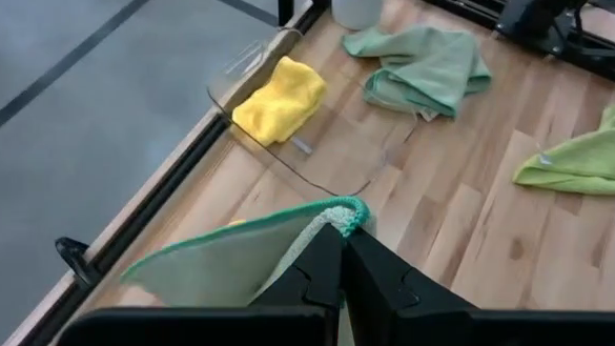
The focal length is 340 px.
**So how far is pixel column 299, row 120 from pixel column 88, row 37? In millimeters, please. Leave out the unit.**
1754

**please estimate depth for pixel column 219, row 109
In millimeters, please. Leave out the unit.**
556

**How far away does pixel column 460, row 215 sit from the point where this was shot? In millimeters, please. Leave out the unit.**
502

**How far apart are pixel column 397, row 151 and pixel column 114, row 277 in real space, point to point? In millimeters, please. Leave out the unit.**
449

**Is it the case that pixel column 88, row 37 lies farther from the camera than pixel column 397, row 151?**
yes

